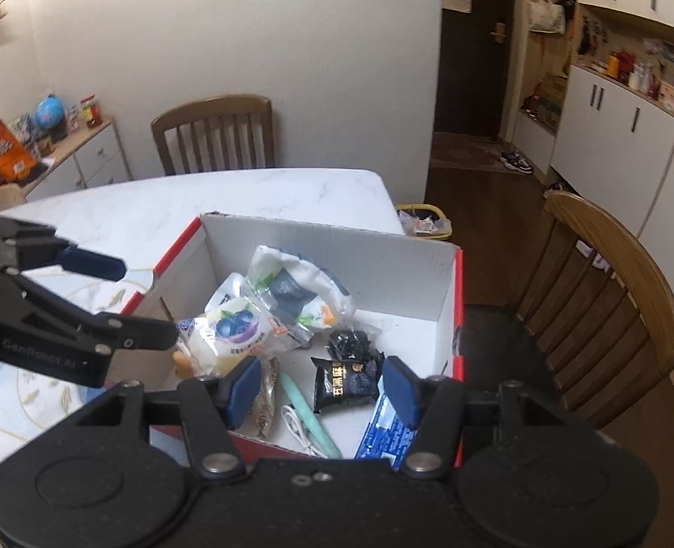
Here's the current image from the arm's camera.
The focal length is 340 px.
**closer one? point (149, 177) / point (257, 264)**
point (257, 264)

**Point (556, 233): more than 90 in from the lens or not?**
no

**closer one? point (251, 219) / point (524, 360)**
point (251, 219)

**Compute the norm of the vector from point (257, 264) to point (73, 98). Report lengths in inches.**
57.0

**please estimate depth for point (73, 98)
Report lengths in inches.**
39.1

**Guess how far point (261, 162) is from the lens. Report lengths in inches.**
49.9

